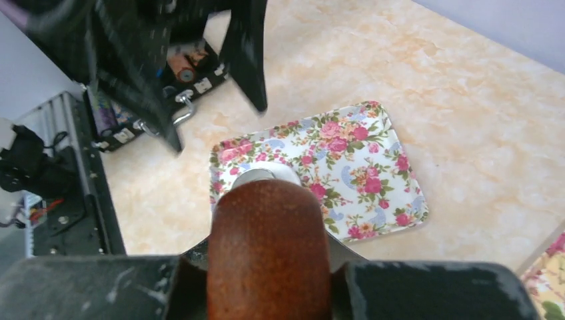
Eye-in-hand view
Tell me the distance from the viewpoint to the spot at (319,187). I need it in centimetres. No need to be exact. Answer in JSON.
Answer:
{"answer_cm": 43}
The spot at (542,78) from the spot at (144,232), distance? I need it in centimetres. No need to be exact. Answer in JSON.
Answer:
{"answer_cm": 66}
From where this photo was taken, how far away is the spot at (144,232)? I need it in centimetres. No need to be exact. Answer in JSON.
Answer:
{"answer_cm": 47}
